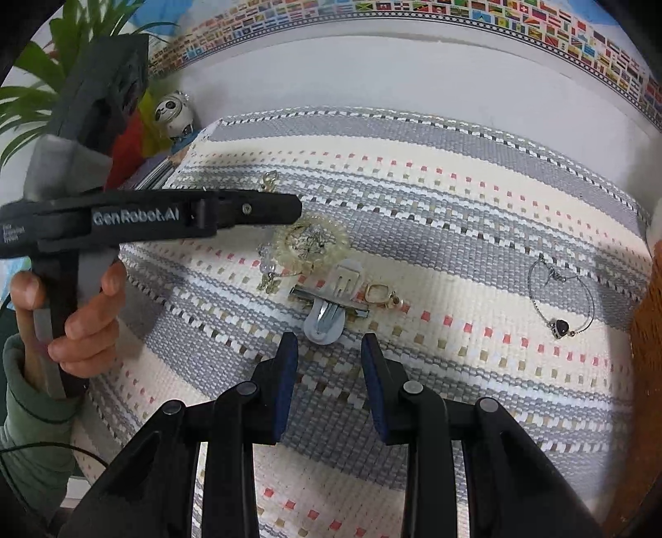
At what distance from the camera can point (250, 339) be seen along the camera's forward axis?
0.143 m

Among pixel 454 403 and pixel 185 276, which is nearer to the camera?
pixel 454 403

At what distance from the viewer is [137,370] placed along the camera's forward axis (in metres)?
0.143

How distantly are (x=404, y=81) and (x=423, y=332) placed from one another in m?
0.248

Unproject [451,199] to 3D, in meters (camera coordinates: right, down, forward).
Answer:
(0.092, -0.057, 0.170)

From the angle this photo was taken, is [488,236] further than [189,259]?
No

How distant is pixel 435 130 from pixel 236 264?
21.8cm

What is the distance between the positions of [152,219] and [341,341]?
0.353 ft

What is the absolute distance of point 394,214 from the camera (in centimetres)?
17.5

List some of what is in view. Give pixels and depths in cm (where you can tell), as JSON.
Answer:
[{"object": "grey-white hair clip", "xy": [331, 306], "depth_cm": 13.8}, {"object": "thin chain bracelet", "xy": [559, 298]}, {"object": "panda figurine", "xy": [176, 114], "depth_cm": 30.6}, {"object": "gold earring", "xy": [379, 294], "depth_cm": 14.4}]

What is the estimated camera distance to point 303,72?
0.233 metres

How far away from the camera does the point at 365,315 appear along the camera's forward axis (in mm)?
136

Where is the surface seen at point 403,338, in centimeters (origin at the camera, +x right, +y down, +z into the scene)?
(3.9, 3.4, 12.8)

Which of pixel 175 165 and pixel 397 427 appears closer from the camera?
pixel 397 427

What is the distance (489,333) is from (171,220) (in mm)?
161

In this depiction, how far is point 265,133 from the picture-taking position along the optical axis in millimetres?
264

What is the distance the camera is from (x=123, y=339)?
161 mm

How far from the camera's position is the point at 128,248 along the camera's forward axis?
0.728 ft
